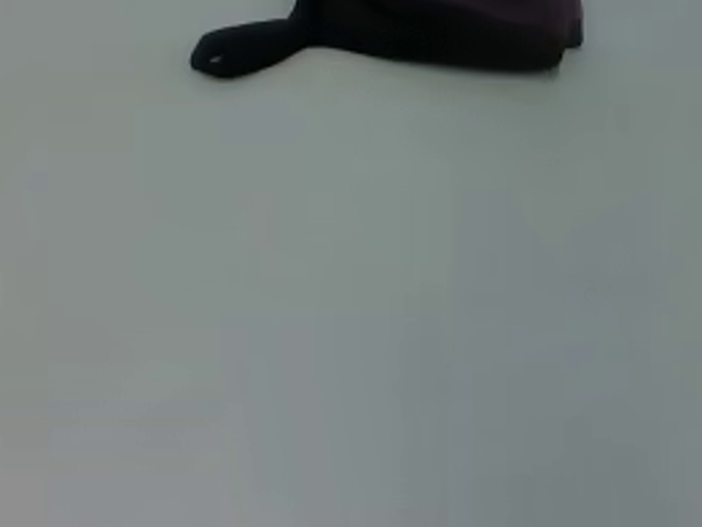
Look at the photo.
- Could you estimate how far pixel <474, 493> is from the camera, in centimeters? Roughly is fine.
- Somewhere near 50 centimeters.
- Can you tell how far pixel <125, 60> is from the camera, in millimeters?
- Approximately 568 millimeters.
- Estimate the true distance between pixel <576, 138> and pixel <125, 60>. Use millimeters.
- About 159 millimeters, straight-line.
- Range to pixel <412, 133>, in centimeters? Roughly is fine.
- Pixel <412, 133> sits about 56 centimeters away.
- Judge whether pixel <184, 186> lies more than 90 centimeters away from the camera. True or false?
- False.
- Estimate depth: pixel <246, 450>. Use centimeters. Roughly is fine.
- Maybe 50 centimeters.
